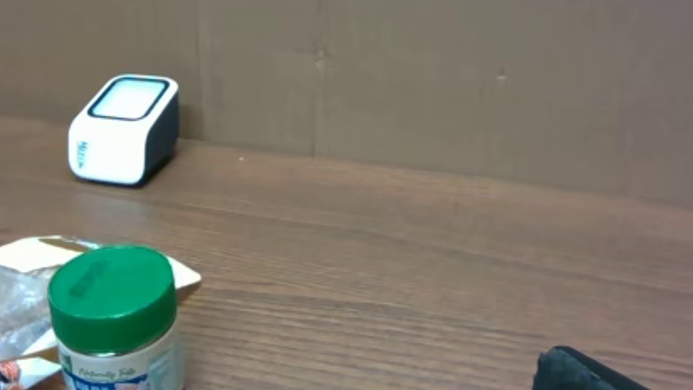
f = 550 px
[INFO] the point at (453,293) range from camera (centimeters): 43.7
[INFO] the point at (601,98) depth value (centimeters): 57.0
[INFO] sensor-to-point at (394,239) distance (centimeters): 49.9
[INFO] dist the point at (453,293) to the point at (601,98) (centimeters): 27.5
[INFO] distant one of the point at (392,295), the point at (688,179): point at (688,179)
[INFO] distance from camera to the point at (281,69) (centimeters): 62.4
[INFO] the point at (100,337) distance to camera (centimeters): 25.8
